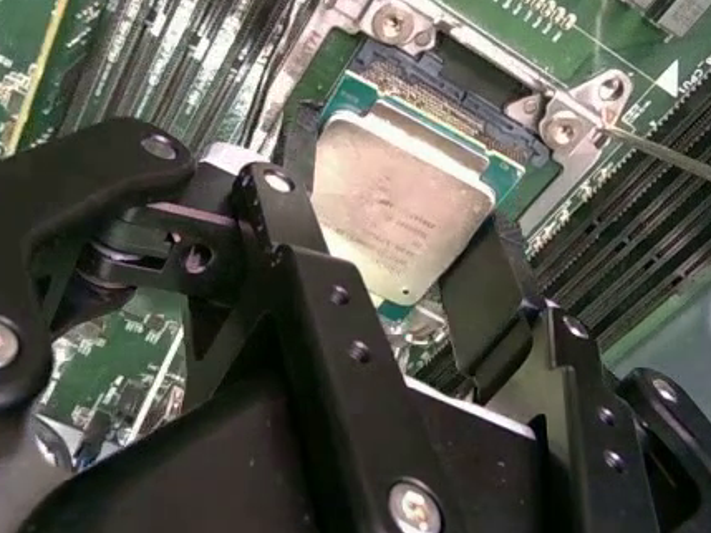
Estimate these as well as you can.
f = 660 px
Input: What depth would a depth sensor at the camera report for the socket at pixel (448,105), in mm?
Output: Approx. 147mm.
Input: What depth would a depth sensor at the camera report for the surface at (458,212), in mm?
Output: Approx. 148mm.
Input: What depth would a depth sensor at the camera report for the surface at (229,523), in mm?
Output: Approx. 63mm.
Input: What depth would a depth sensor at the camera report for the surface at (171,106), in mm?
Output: Approx. 151mm.
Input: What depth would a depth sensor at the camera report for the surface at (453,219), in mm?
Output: Approx. 149mm.
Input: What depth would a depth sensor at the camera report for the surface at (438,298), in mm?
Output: Approx. 183mm.
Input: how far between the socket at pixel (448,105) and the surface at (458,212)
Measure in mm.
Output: Approx. 24mm.
